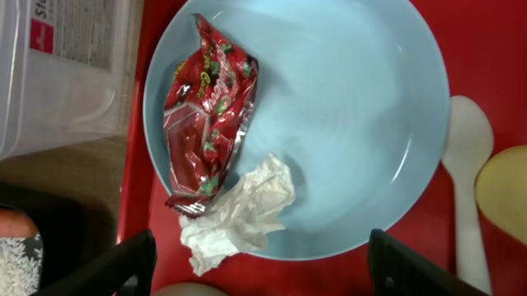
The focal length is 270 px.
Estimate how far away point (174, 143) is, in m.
0.17
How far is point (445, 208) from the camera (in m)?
0.18
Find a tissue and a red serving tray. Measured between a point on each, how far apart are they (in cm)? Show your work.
Tissue: pixel (226, 233), depth: about 15.7 cm
Red serving tray: pixel (478, 27), depth: about 17.0 cm
Offset across the image: about 20.6 cm
Depth offset = 17.0 - 15.7 = 1.3 cm
Total distance = sqrt(offset across the image^2 + depth offset^2) = sqrt(20.6^2 + 1.3^2) = 20.6 cm
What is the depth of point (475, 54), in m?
0.17
